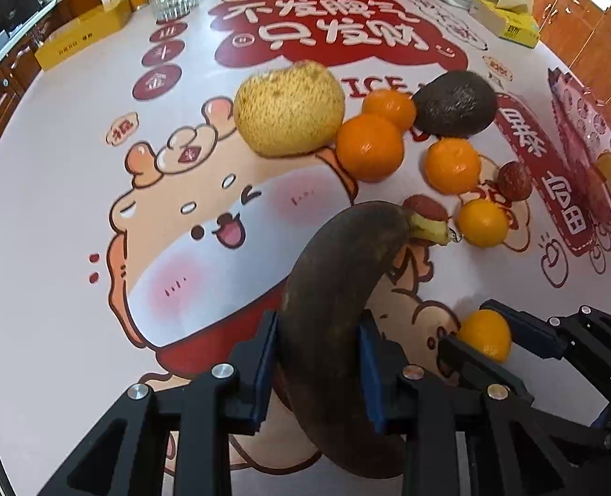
Q1. What's the range from the camera to the surface at (331, 153)?
1) 114 mm
2) 192 mm
A1. 2

Q2. What's the camera depth reading for the surface at (127, 89)?
1) 221 mm
2) 145 mm
A2. 1

Q3. Which is farther out, the surface at (149, 350) or the surface at (174, 183)?
1) the surface at (174, 183)
2) the surface at (149, 350)
A3. 1

Q4. Guess how far the surface at (517, 364) is from the lens.
1) 68 mm
2) 143 mm
A4. 2

Q5. How do the surface at (353, 461) and the surface at (388, 105) compare, which is closer to the camera?
1) the surface at (353, 461)
2) the surface at (388, 105)
A5. 1

Q6. How far from the surface at (353, 461) is the surface at (149, 350)?
1) 60 mm
2) 124 mm
A6. 2

Q7. If I drew a straight line from the surface at (517, 364) to the surface at (331, 153), how long would it be?
1) 379 mm
2) 200 mm
3) 718 mm
4) 106 mm
A7. 2

Q8. Distance of the surface at (388, 105) relative to the surface at (174, 183)?
1) 70 mm
2) 47 mm
3) 157 mm
4) 105 mm
A8. 3

